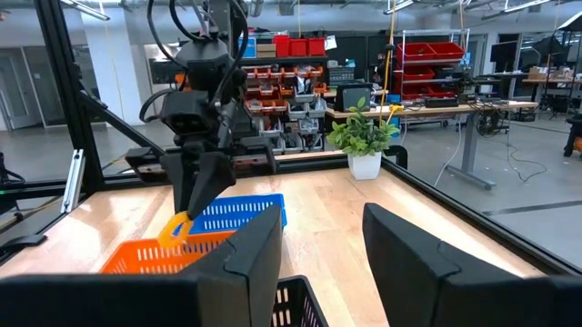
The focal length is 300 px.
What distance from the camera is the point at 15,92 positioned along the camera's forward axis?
4.344 m

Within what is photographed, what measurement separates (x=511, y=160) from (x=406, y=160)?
334.0 centimetres

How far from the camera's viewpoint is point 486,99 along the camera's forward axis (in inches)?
112.37

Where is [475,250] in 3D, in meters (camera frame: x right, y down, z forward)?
(0.255, 0.121, 0.403)

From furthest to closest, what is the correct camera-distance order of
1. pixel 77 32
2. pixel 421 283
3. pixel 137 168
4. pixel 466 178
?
1. pixel 77 32
2. pixel 466 178
3. pixel 137 168
4. pixel 421 283

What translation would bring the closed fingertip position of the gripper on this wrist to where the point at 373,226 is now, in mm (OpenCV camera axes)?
(15, 1, -18)

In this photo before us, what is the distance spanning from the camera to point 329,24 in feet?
15.426

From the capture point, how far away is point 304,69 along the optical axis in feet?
7.541

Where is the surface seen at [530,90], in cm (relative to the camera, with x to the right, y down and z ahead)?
(388.1, -118.9, 469.8)

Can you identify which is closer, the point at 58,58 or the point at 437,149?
the point at 58,58

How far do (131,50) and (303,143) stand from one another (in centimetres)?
400.6

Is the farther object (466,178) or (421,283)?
(466,178)

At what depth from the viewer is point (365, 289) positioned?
344 millimetres

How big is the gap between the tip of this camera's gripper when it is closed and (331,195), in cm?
51.3

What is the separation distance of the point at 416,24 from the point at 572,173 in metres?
3.184

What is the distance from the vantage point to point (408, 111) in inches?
97.31

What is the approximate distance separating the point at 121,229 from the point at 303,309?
392 mm

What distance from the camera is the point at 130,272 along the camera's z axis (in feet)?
1.178

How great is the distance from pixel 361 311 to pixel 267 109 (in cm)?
212.7

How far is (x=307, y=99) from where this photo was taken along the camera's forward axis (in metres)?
2.324

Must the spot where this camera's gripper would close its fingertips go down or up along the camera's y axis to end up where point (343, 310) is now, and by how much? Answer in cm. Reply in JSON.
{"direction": "down", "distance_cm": 13.9}

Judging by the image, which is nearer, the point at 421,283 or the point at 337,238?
the point at 421,283

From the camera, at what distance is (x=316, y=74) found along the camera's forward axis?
2313 millimetres

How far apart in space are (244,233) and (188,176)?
27.2cm

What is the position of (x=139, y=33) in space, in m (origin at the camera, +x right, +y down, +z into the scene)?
(-2.482, -2.123, 4.714)

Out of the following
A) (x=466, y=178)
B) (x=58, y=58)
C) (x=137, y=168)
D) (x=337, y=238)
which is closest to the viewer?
(x=137, y=168)

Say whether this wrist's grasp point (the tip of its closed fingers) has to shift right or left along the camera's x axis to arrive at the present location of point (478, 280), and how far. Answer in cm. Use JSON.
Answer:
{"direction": "right", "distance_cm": 2.5}
